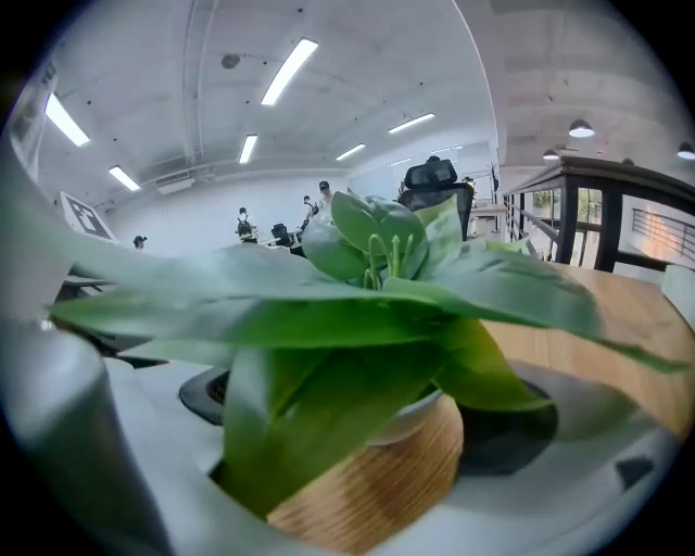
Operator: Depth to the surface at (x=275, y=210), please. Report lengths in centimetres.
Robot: 479.9 centimetres.
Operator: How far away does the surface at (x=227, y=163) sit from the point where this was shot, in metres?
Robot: 3.413 metres.
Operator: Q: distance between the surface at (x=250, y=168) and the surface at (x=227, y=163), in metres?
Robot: 0.686 metres.
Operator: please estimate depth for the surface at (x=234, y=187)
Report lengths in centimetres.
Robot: 384.5 centimetres.
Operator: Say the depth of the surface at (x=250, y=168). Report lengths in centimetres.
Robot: 386.2 centimetres.
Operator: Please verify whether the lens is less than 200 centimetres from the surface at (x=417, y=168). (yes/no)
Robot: Yes.
